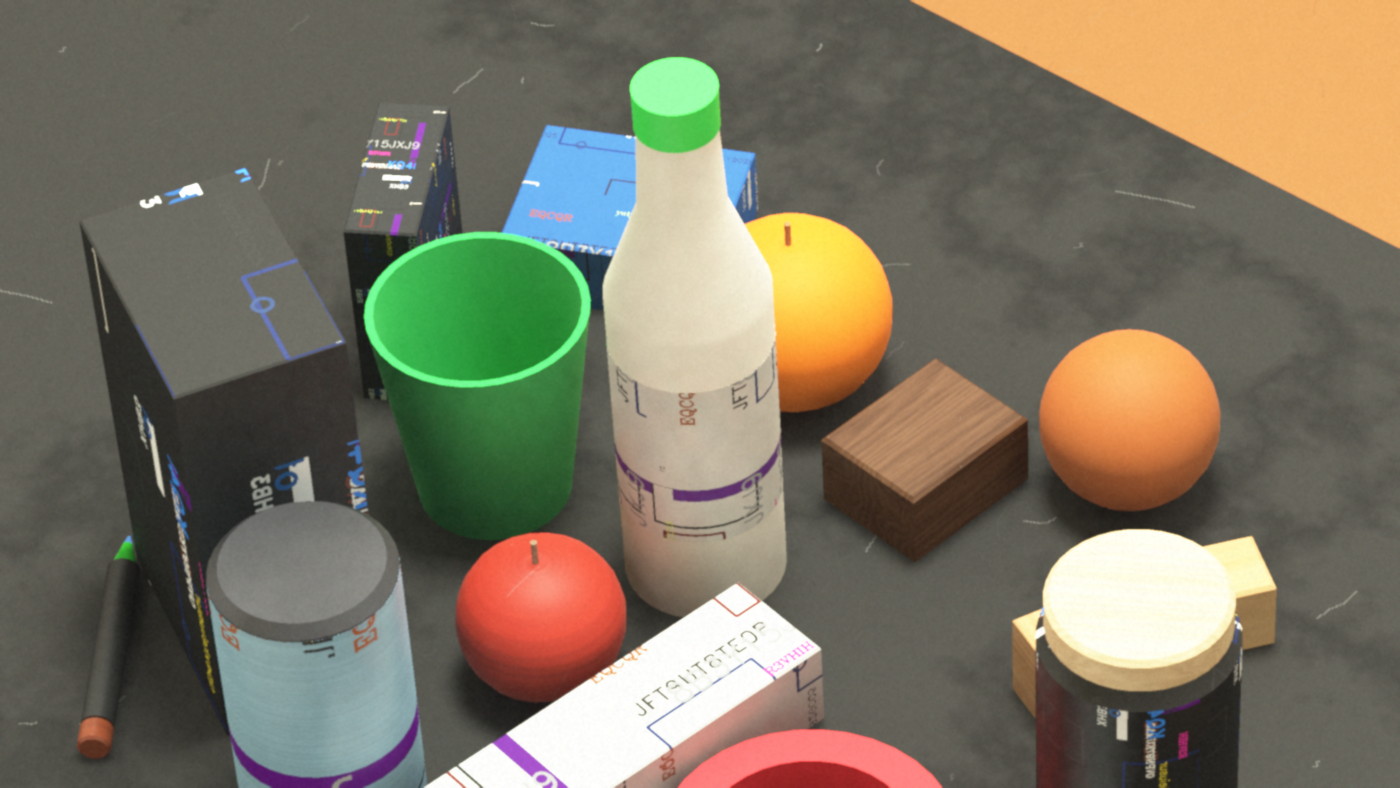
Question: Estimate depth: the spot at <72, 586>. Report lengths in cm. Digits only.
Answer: 200

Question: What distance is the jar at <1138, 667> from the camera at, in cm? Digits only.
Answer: 173

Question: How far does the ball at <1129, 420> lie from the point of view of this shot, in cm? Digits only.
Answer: 195

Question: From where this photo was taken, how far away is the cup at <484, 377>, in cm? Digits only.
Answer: 202

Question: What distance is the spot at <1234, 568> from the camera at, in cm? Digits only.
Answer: 193

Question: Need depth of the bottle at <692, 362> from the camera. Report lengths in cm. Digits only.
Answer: 188

